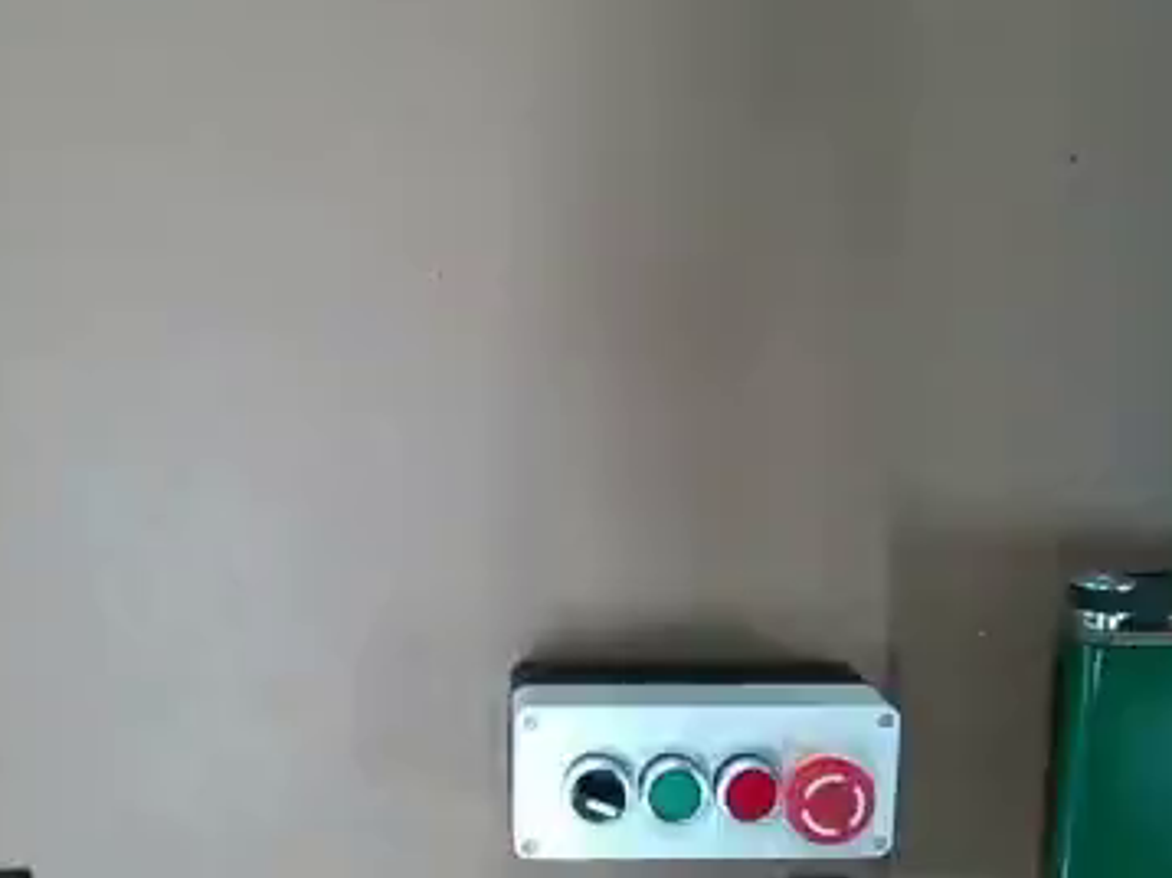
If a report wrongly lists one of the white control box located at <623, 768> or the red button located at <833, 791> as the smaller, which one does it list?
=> the white control box
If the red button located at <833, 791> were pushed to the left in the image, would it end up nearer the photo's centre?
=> yes
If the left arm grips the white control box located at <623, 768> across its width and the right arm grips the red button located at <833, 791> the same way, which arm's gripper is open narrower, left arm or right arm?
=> right arm
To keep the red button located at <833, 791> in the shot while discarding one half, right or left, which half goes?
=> left
